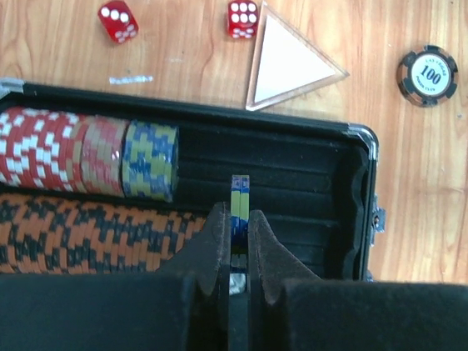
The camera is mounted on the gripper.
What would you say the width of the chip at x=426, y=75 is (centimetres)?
4.3 cm
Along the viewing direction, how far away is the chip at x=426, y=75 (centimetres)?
23.2 cm
